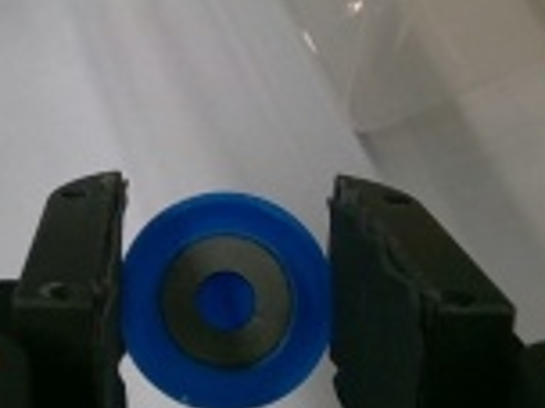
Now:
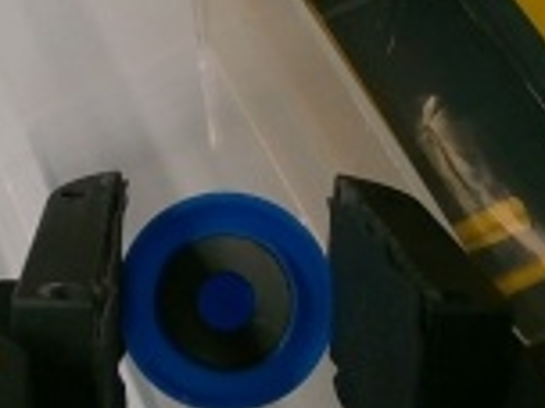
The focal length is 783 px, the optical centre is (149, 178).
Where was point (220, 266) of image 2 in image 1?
moved
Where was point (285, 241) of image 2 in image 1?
on the gripper
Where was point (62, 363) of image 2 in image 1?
on the gripper
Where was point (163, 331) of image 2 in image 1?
on the gripper
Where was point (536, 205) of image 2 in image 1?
out of view
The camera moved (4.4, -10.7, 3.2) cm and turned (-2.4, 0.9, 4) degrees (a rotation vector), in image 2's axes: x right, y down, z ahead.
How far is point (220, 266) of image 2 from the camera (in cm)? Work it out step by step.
In image 1: it moved, so can't triangulate
Estimated depth ≈ 8.6 cm
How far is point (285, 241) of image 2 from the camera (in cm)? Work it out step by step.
In image 1: it moves with the camera, so can't triangulate
Estimated depth ≈ 8.7 cm
